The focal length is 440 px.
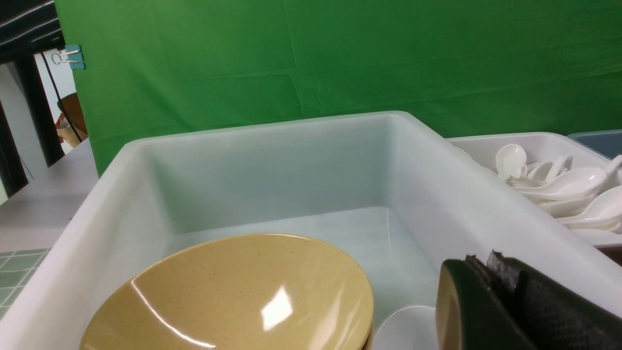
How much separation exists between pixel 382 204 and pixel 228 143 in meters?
0.26

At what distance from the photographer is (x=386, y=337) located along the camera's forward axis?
1.342 feet

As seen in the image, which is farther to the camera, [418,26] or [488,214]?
[418,26]

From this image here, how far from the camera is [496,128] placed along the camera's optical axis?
0.69m

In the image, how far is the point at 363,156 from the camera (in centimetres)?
65.1

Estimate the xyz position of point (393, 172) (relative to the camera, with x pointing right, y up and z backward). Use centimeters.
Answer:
(12.0, 1.1, -65.2)

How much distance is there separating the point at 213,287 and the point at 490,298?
1.197ft

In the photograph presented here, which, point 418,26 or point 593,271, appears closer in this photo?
point 593,271

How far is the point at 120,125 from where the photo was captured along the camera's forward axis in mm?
672

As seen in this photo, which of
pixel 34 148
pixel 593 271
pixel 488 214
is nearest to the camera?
pixel 593 271

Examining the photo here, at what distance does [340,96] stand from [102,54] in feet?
1.14

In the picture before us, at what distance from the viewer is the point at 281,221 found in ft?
2.21

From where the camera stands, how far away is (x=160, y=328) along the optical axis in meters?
0.38

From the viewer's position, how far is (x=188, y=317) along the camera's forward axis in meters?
0.40

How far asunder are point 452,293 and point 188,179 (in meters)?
0.57

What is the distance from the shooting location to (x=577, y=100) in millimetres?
680

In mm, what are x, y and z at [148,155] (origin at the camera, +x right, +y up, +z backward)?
(-229, 34, -614)

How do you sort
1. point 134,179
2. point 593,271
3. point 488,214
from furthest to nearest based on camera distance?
point 134,179 > point 488,214 > point 593,271

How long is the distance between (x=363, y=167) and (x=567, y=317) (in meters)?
0.57

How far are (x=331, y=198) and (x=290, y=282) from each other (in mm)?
266

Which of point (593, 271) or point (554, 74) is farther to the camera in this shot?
point (554, 74)

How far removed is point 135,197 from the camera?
54.2cm

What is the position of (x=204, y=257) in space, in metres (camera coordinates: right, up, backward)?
(-0.107, -0.076, -0.434)
